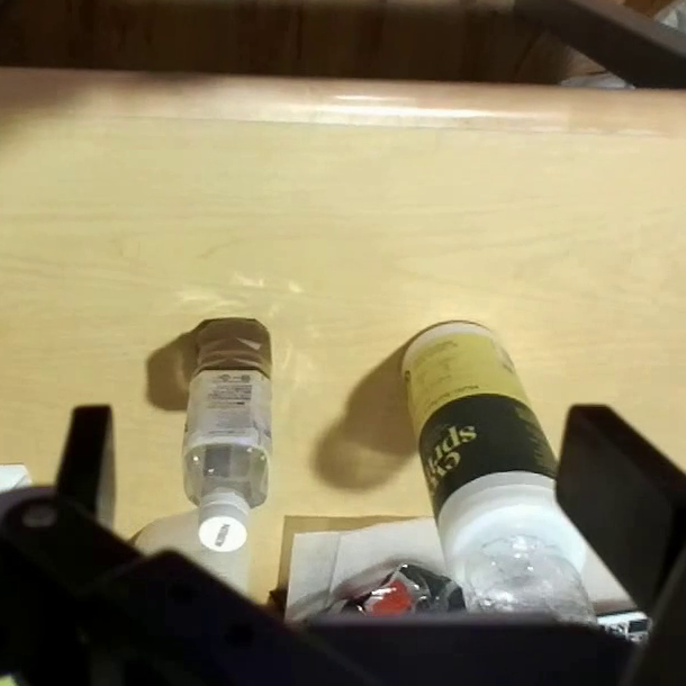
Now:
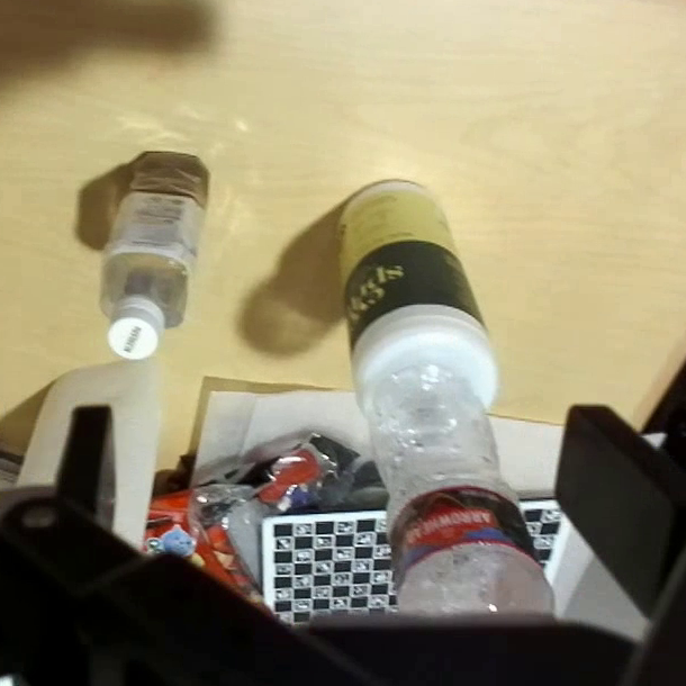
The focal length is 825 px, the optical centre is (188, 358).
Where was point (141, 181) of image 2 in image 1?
[206, 356]
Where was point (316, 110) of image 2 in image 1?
[366, 267]
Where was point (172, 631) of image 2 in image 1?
on the gripper
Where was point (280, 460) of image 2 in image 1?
[372, 594]
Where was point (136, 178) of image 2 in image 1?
[201, 351]
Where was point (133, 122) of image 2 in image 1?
[190, 295]
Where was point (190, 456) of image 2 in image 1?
[280, 592]
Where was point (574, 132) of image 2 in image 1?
[624, 260]
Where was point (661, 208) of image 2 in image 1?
out of view
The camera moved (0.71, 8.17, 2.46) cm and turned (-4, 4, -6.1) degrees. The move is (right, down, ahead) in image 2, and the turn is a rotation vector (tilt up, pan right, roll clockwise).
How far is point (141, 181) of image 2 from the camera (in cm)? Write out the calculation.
Same point in image 1: (206, 356)
Lens distortion: small
Corrected for the turn = (206, 356) rotated by (4, -4, 6.1) degrees = (152, 297)
Disparity in y = 297 - 181 = 116 px
Pixels from centre = 297 - 358 = -61 px
Depth = (focal length · move down - pixels from centre · move ahead) / disparity = (825 · 8.17 - (-61) · 2.46) / 116 = (6740.25 - (-150.06)) / 116 = 6890.31 / 116 = 59.4 cm
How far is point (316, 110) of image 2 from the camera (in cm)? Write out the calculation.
Same point in image 1: (366, 267)
Lens distortion: small
Corrected for the turn = (366, 267) rotated by (4, -4, 6.1) degrees = (320, 226)
Disparity in y = 226 - 110 = 116 px
Pixels from centre = 226 - 358 = -132 px
Depth = (focal length · move down - pixels from centre · move ahead) / disparity = (825 · 8.17 - (-132) · 2.46) / 116 = (6740.25 - (-324.72)) / 116 = 7064.97 / 116 = 60.9 cm
